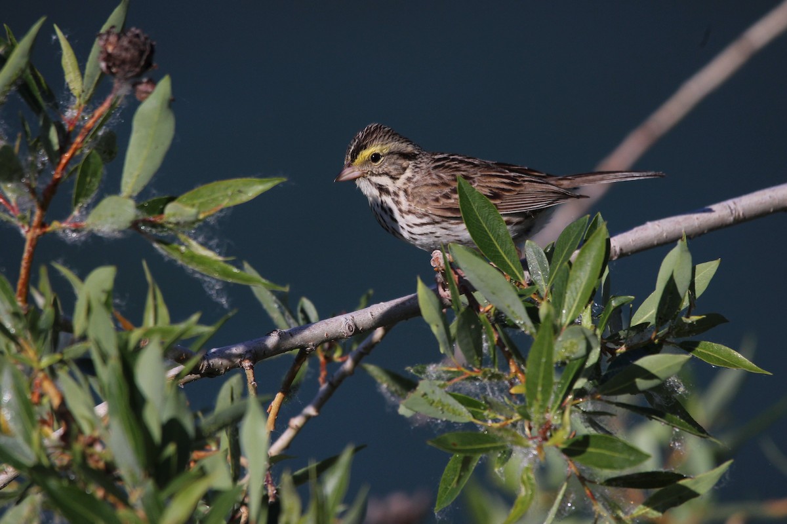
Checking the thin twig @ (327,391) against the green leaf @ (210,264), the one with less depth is the green leaf.
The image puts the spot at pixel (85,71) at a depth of 42.1 centimetres.
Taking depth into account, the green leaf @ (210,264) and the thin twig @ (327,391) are 13.7 centimetres apart.
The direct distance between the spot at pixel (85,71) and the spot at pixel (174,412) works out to 12.8 centimetres.
